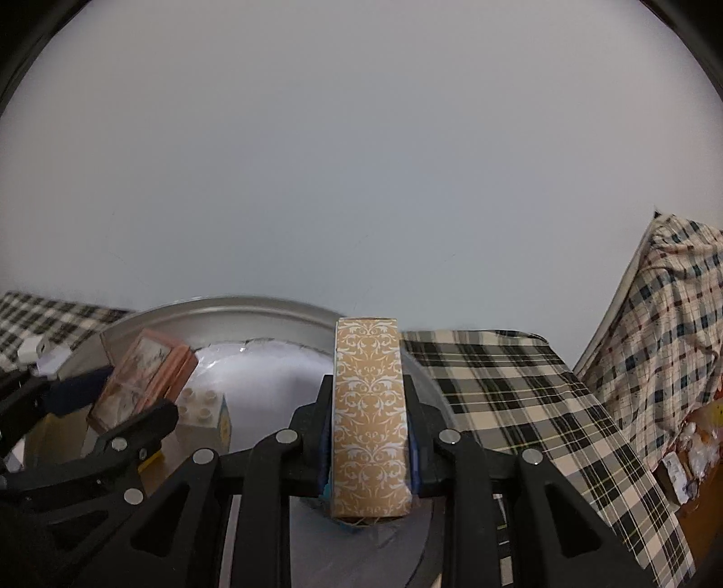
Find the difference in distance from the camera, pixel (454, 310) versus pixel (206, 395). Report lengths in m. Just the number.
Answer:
0.191
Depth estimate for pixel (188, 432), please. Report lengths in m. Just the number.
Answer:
0.134
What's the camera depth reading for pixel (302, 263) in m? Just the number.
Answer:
0.300
